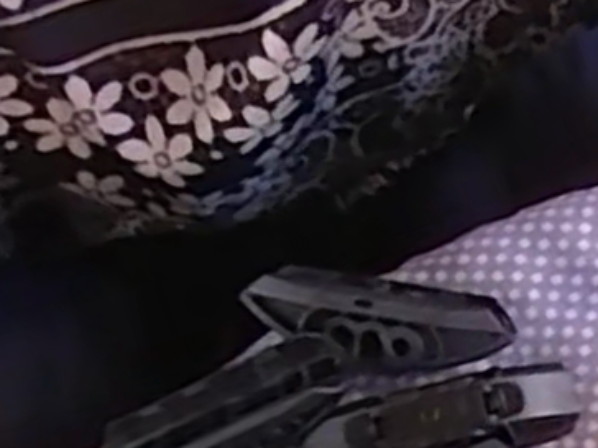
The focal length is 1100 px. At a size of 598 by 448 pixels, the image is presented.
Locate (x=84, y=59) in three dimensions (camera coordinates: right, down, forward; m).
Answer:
(-0.058, -0.046, 0.321)

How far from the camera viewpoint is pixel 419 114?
0.393 metres

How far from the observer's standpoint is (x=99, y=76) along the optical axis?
0.325m

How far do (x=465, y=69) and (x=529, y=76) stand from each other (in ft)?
0.245

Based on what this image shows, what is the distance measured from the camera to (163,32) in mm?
318

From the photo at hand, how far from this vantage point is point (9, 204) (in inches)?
16.64

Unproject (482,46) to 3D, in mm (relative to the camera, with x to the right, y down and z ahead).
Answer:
(64, -62, 378)

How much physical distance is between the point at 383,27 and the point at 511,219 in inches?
3.05

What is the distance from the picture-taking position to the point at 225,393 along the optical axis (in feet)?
0.979

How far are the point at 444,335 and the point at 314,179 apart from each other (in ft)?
0.473

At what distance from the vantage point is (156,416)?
30.6cm

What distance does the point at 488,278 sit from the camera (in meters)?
0.301

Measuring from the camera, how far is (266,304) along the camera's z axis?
0.986 ft

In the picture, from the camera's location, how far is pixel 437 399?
0.918 ft

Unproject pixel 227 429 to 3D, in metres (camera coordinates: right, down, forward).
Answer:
(-0.017, 0.052, 0.286)

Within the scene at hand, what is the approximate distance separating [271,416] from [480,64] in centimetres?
16.5
